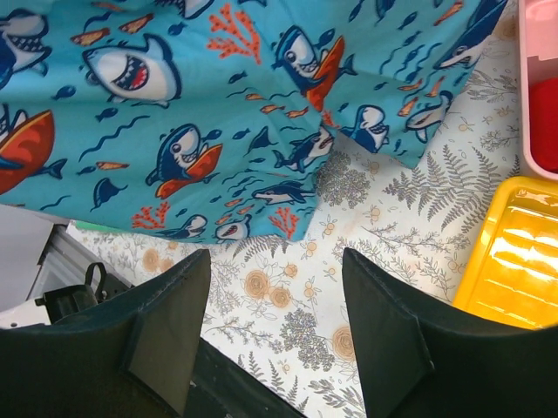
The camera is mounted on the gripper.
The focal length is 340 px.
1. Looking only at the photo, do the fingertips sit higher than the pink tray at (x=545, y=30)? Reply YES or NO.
NO
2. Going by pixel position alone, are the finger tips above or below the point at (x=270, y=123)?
below
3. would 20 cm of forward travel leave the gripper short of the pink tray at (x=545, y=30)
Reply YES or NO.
YES
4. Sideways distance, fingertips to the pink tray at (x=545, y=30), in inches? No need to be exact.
11 in right
